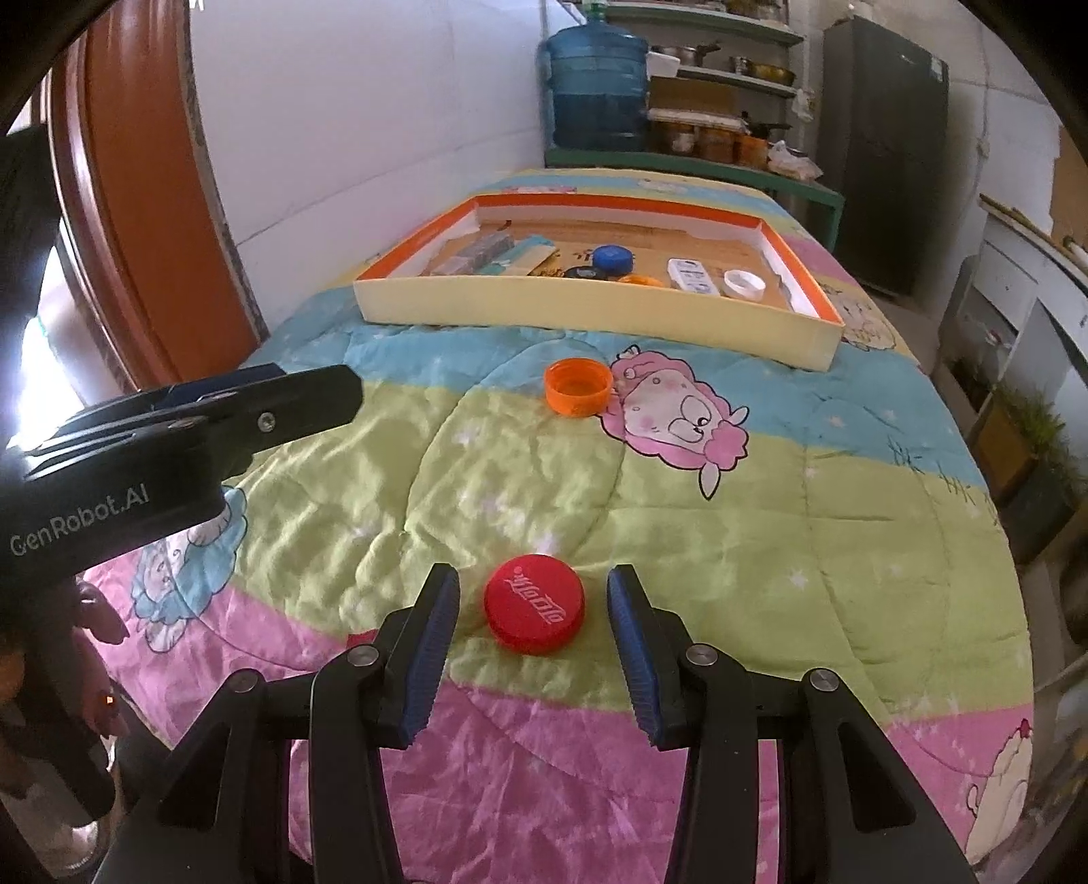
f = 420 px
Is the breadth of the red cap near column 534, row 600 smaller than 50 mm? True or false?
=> True.
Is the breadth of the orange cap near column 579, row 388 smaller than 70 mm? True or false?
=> True.
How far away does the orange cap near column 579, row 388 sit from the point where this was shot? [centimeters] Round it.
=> 19 cm.
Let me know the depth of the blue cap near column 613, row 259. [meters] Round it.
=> 0.27 m.
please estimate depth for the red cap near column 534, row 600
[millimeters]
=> 116 mm.
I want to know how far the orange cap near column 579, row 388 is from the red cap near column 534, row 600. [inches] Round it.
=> 4 in.
